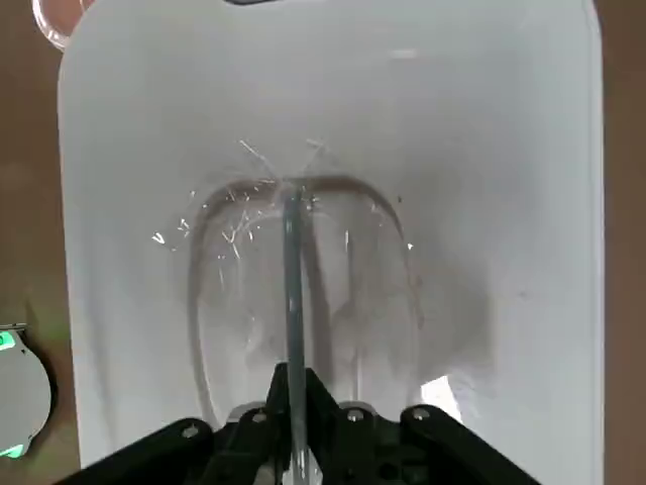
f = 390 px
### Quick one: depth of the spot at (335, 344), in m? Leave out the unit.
0.175

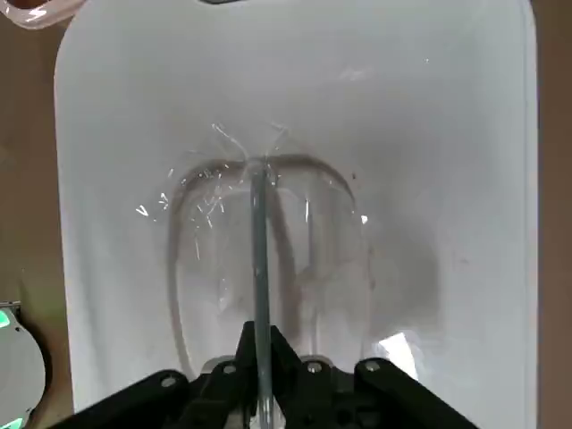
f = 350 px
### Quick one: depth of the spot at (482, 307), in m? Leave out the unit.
0.181

